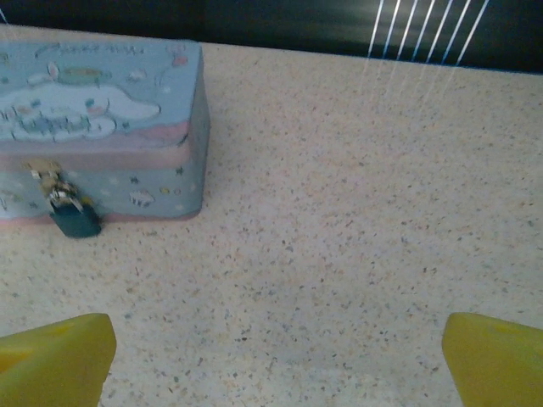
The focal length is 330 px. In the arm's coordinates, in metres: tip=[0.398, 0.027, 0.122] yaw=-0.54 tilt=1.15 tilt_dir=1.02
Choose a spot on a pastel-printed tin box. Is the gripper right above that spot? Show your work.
Pastel-printed tin box: pixel (115, 112)
Going straight down, the gripper lands at: (271, 400)
Error right in the image ~ -0.101 m
Error up in the image ~ 0.148 m
Image right, in the arm's axes = (cos(yaw), sin(yaw)) = (cos(-0.54), sin(-0.54)) = (0.858, -0.514)
Image up, in the arm's axes = (-sin(yaw), cos(yaw)) = (0.514, 0.858)
Move = error right * image right + error up * image up = -0.101 * (0.858, -0.514) + 0.148 * (0.514, 0.858) = (-0.011, 0.179) m
Goal = tip + move = (0.398, 0.027) + (-0.011, 0.179) = (0.387, 0.206) m
Length of the move = sqrt((-0.011)**2 + 0.179**2) = 0.179 m
Lined up (within 0.02 m)? 0.179 >= 0.02, so no
